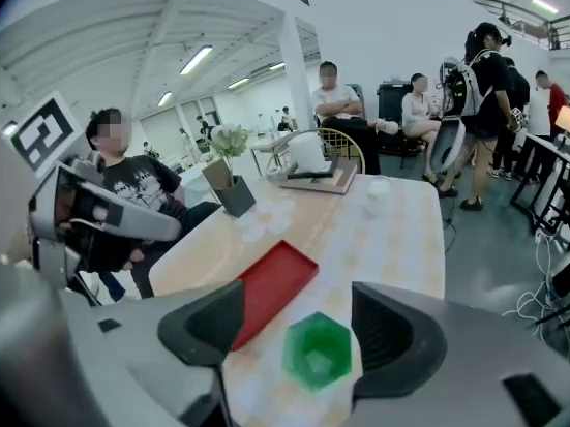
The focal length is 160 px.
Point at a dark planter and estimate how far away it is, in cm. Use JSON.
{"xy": [238, 199], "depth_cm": 43.8}
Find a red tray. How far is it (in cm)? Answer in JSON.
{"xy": [272, 281], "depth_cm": 25.8}
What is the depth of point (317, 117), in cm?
169.7
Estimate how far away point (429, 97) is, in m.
1.42
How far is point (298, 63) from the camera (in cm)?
183.4
